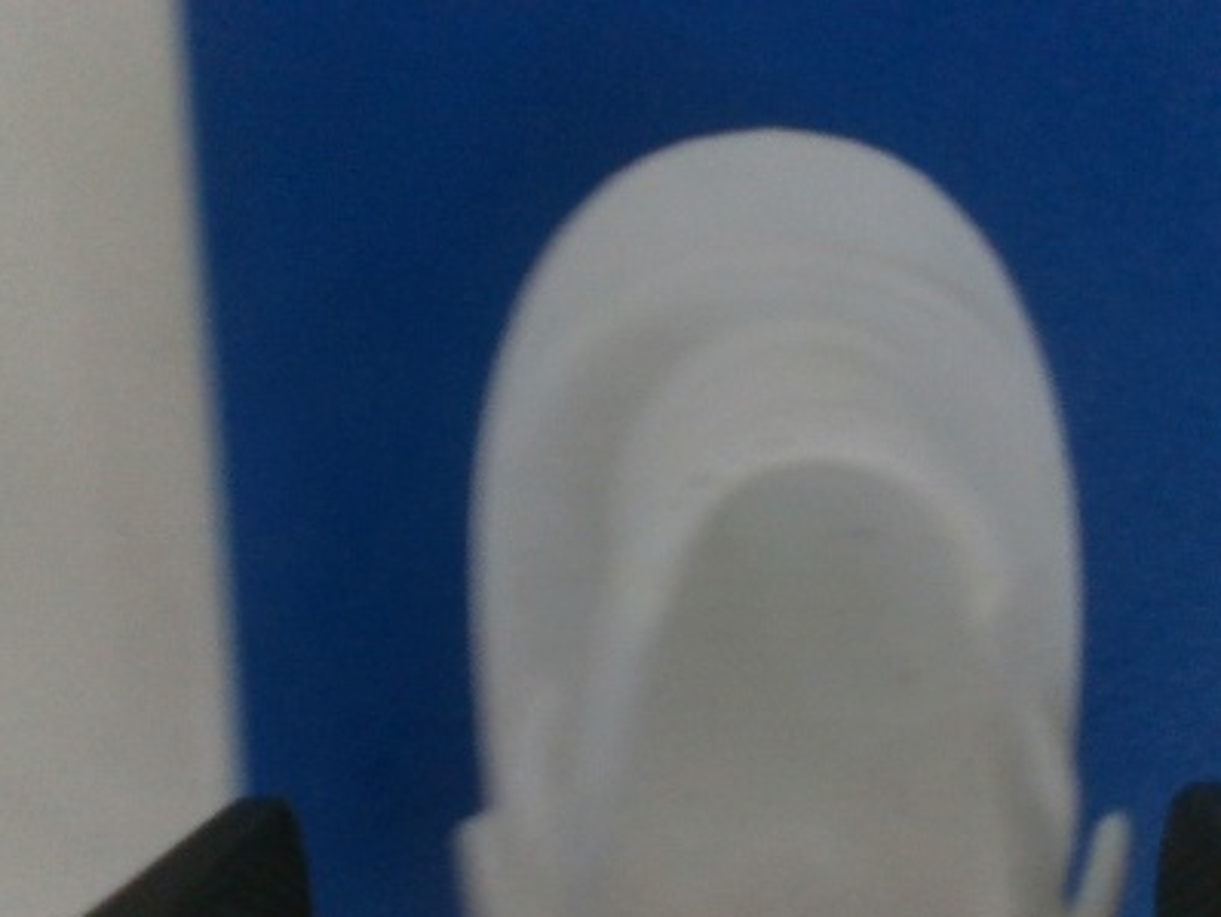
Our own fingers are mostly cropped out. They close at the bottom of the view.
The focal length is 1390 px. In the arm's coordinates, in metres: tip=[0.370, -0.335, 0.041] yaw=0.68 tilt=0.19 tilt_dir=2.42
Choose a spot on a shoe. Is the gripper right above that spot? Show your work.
Shoe: at (777, 617)
Going straight down, the gripper lands at: (741, 810)
Offset right in the picture: about 0.004 m
Offset up in the picture: about 0.020 m
Picture right, in the arm's axes = (cos(yaw), sin(yaw)) = (cos(0.68), sin(0.68)) = (0.778, 0.629)
Picture up, in the arm's axes = (-sin(yaw), cos(yaw)) = (-0.629, 0.778)
Move = offset right * picture right + offset up * picture up = 0.004 * (0.778, 0.629) + 0.020 * (-0.629, 0.778) = (-0.009, 0.018) m
Goal = tip + move = (0.370, -0.335) + (-0.009, 0.018) = (0.361, -0.317) m
Length of the move = sqrt((-0.009)^2 + 0.018^2) = 0.02012 m
Lined up (within 0.02 m)? 0.02012 >= 0.02, so no
